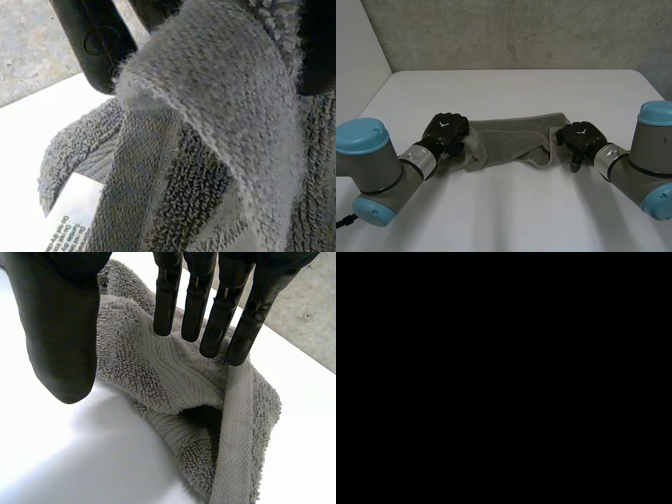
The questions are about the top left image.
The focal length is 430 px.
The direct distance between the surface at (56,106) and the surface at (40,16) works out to fifteen centimetres.
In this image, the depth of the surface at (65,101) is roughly fifty-six centimetres.
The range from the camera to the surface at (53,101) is fifty-seven centimetres.
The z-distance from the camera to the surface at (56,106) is fifty-five centimetres.
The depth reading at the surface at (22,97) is sixty-three centimetres.
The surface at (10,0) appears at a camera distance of sixty centimetres.
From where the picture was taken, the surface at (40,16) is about sixty-two centimetres away.
